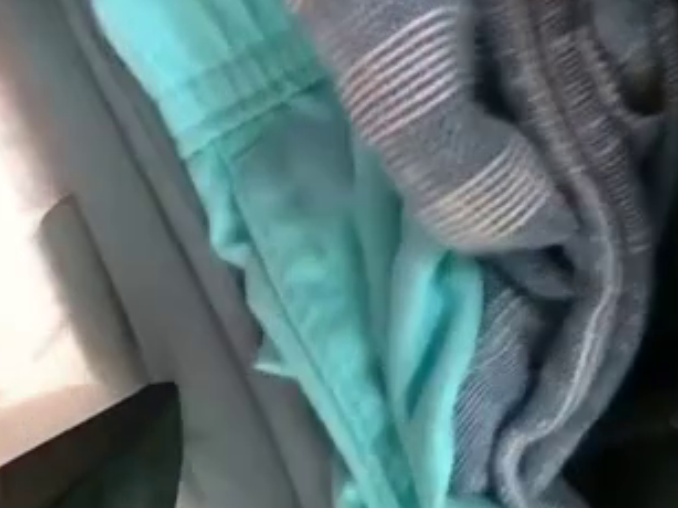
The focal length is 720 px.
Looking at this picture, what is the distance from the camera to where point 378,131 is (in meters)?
0.082

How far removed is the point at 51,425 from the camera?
0.107 metres

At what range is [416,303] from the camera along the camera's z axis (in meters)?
0.088

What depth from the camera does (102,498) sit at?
0.075 m

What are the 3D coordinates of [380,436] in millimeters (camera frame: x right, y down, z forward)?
(6, 24, 94)

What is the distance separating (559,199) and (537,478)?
34mm

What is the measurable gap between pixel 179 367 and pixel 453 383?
0.154 feet

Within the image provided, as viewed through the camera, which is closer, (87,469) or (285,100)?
(87,469)

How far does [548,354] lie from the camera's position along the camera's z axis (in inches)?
3.50

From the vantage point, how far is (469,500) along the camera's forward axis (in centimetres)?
8.9

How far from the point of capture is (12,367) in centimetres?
10.5

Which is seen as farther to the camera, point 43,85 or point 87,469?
point 43,85

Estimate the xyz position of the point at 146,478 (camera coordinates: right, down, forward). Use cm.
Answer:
(-2.4, 2.8, 8.8)

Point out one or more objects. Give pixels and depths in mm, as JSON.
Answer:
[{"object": "blue-grey striped shirt", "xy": [409, 76], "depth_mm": 80}]

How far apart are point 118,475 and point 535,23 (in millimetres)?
70

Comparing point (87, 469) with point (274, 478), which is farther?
point (274, 478)

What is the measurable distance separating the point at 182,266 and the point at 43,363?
2.6cm

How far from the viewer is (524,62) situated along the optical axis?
0.083m
